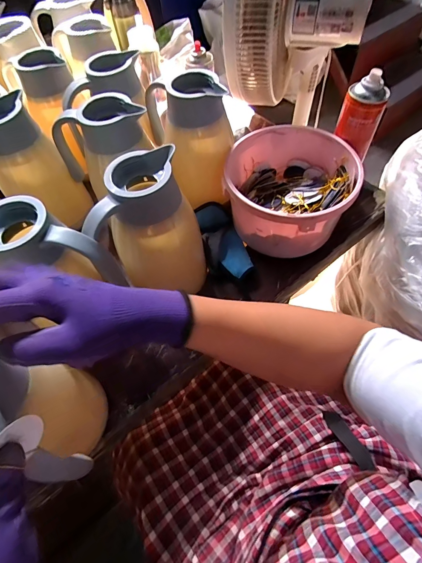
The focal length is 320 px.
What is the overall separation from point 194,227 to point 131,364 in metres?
0.24

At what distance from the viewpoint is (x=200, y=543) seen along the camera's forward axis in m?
0.45

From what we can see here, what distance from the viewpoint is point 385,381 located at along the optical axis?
261mm

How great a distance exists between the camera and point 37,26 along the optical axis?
0.80 metres

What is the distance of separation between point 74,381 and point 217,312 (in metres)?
0.22

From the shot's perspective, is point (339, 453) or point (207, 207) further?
point (207, 207)

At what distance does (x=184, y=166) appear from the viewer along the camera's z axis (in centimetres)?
58.5

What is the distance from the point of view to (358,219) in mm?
634

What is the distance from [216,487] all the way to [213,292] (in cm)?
31.9

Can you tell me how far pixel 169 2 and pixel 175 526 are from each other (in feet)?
7.56

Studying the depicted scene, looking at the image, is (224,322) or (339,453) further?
(339,453)

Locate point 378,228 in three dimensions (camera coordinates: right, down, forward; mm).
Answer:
(350, -111, 664)

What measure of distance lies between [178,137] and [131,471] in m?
0.58

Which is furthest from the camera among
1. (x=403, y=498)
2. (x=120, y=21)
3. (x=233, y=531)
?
(x=120, y=21)

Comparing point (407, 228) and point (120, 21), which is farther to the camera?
point (120, 21)

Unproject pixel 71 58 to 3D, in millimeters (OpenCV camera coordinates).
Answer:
(-307, -492, 704)

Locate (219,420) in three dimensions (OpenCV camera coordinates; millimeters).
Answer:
(15, 246, 564)

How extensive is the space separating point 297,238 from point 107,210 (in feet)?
1.04

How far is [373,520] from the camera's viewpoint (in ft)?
0.83

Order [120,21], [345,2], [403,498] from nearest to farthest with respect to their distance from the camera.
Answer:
[403,498], [345,2], [120,21]

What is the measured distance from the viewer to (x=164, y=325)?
0.856 ft

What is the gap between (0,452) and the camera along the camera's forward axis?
23.0 cm

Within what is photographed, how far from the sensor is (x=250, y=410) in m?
0.56
